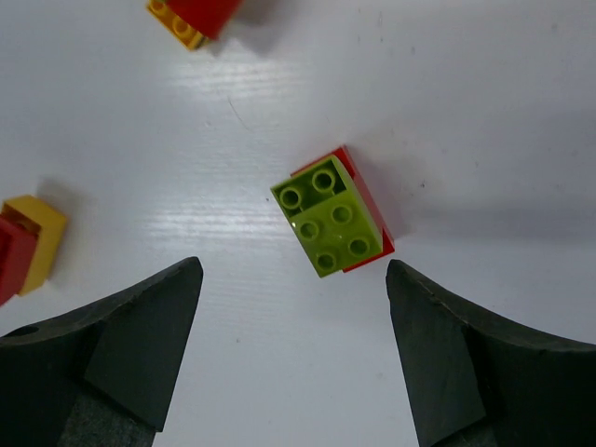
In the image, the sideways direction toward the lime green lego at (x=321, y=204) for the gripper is right.
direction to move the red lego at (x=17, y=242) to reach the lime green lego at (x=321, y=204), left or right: right
